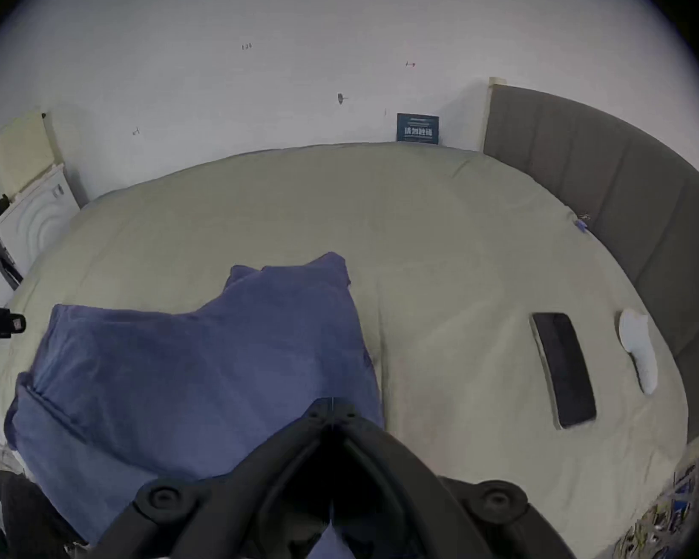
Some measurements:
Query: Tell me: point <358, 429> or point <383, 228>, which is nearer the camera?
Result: Point <358, 429>
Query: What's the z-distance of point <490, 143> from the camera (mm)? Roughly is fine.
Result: 738 millimeters
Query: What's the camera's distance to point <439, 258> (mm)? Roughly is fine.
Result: 320 millimeters
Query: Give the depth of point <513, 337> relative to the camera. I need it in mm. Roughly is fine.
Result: 229 millimeters
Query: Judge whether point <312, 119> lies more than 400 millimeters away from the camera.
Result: Yes
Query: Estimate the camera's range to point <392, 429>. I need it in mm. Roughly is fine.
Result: 176 millimeters
